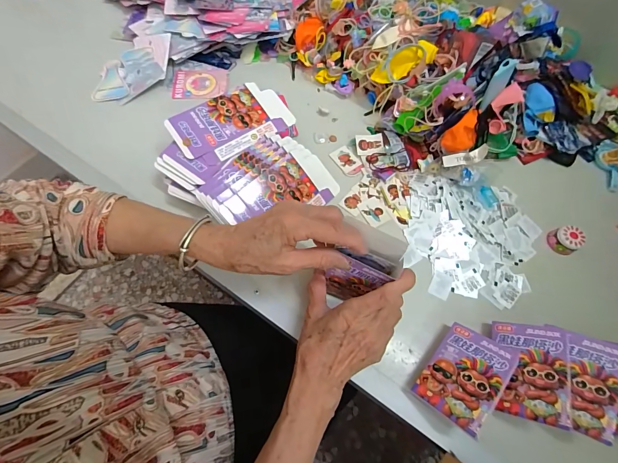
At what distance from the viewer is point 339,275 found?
0.336 m

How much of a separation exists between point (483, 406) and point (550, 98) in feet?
1.411

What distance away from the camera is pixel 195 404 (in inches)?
13.62

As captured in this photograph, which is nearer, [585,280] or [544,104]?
[585,280]

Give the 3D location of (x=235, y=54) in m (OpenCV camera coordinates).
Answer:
(-0.127, -0.304, 0.543)

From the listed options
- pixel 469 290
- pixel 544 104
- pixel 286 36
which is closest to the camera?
pixel 469 290

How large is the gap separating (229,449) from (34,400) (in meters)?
0.234

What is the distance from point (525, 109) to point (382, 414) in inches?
32.45

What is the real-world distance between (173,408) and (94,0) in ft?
2.390

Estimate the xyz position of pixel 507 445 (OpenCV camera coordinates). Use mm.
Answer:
(201, 217, 320)

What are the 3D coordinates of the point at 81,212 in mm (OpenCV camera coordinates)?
(-216, -18, 300)

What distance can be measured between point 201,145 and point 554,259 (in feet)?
1.551

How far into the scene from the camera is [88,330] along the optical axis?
0.280 meters

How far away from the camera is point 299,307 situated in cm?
37.3

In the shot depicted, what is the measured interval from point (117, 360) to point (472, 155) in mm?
468

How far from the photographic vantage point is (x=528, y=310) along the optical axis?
1.235 ft

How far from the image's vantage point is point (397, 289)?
0.950ft

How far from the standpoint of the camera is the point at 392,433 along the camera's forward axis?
2.875 feet

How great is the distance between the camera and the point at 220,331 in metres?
0.525

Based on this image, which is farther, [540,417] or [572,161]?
[572,161]

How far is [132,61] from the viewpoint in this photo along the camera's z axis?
0.514 meters

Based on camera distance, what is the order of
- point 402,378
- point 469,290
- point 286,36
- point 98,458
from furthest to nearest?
1. point 286,36
2. point 469,290
3. point 402,378
4. point 98,458

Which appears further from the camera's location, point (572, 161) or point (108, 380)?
point (572, 161)
